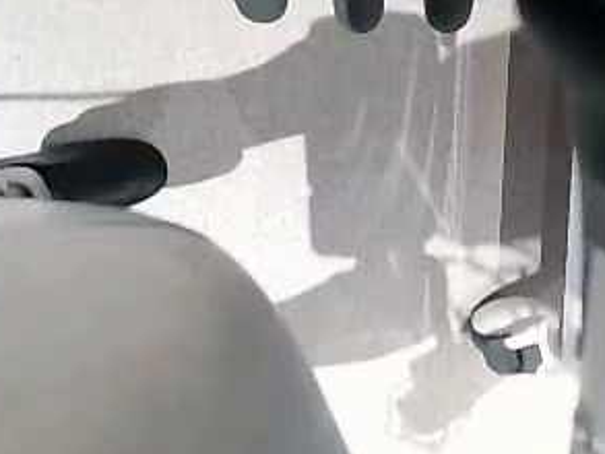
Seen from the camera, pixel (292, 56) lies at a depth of 699 mm.
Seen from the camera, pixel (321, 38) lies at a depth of 706 mm.
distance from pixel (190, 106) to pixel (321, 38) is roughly 162 mm
